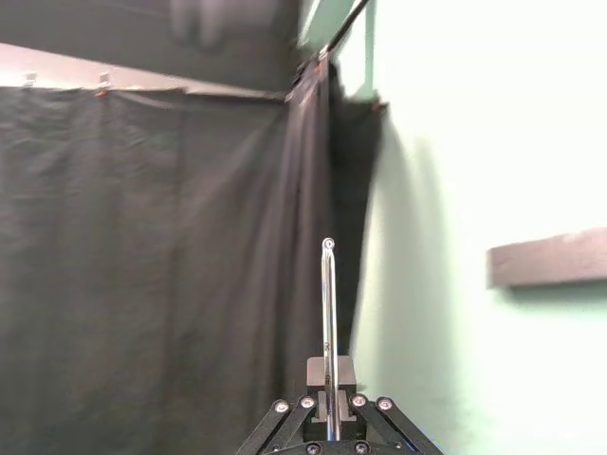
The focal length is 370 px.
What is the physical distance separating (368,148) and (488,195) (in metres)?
0.596

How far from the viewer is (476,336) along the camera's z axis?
85.5 cm

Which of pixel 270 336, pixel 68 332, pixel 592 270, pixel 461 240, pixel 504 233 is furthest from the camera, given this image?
pixel 68 332

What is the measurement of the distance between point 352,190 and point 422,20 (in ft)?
1.974

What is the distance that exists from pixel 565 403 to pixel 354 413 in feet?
2.304

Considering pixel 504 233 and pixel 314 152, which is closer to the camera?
pixel 504 233

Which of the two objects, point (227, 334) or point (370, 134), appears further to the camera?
point (370, 134)

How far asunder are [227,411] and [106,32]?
270.0cm

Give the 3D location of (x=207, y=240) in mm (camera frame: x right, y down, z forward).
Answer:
(-331, 22, 1240)

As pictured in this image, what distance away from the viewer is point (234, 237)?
4.099ft

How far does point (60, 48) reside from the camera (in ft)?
8.308

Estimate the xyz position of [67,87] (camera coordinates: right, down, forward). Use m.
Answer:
(-0.863, -0.527, 1.333)

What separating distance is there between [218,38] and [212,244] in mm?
2051

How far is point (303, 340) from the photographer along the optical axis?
93.3 cm

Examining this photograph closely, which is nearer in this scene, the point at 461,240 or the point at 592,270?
the point at 592,270

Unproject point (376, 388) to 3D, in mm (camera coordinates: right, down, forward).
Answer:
(233, 524, 1259)

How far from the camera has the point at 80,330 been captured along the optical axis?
1148 mm

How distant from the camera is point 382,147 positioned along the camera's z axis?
1401 millimetres

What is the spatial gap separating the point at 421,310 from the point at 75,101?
1367mm

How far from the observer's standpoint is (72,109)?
51.62 inches

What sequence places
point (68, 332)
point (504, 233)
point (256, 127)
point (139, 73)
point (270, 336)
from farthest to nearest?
1. point (139, 73)
2. point (256, 127)
3. point (68, 332)
4. point (270, 336)
5. point (504, 233)

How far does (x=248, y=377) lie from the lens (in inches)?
45.48

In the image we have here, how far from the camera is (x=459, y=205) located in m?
0.958
